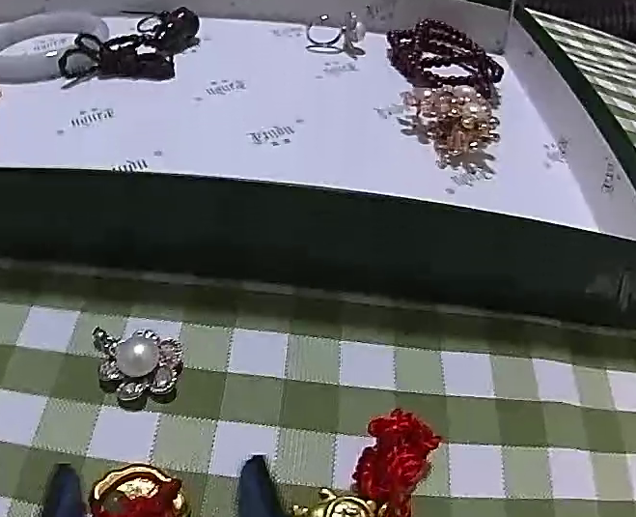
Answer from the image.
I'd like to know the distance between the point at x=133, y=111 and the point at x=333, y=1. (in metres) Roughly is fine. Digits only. 0.14
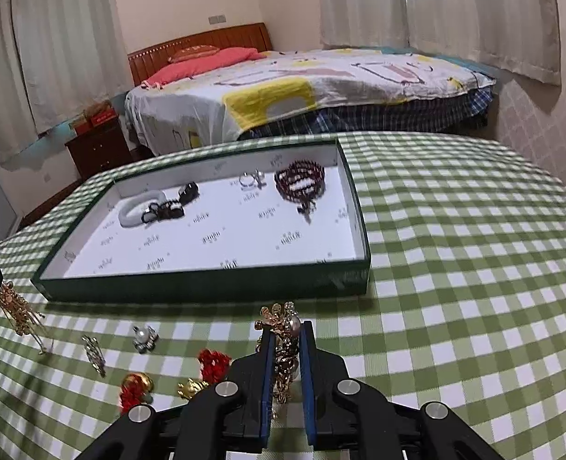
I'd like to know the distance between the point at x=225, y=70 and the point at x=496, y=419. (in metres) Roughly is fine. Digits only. 1.84
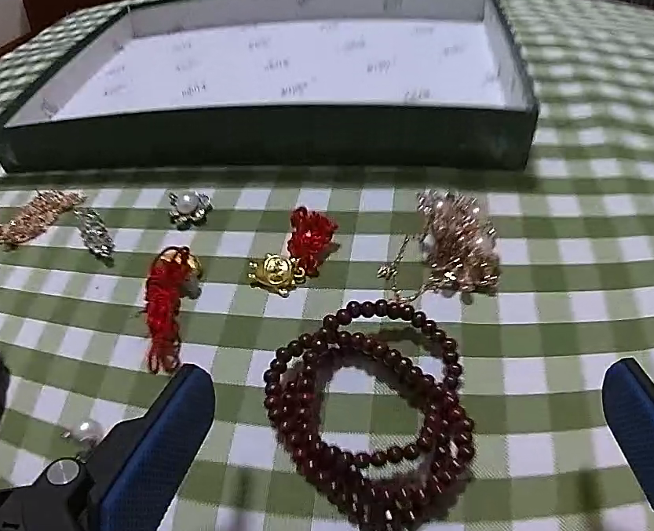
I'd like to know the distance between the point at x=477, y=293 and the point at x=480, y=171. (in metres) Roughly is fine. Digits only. 0.08
